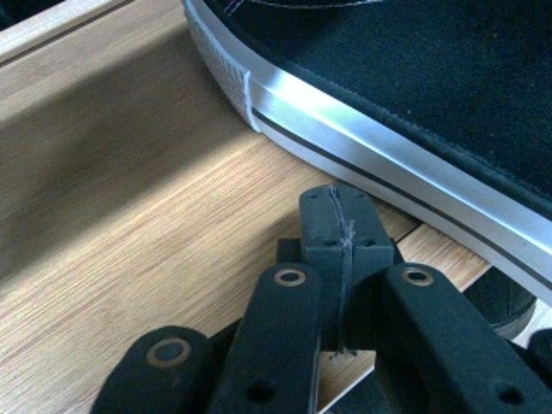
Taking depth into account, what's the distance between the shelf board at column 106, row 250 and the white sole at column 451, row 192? 108 millimeters
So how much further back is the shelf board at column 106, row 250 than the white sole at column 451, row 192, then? 27 millimeters
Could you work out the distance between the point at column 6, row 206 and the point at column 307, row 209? 119 millimeters
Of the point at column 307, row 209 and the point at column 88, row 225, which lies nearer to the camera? the point at column 307, row 209
